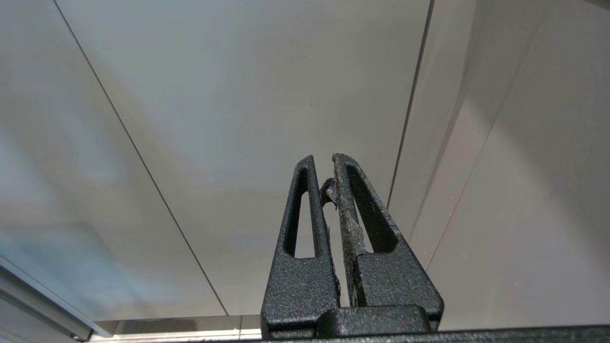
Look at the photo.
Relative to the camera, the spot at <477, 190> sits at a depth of 304 mm.
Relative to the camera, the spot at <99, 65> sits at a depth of 291 mm.
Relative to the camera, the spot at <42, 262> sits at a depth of 530 mm.
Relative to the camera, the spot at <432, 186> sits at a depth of 406 mm.
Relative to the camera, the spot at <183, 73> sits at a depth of 298 mm.
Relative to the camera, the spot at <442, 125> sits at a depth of 347 mm.
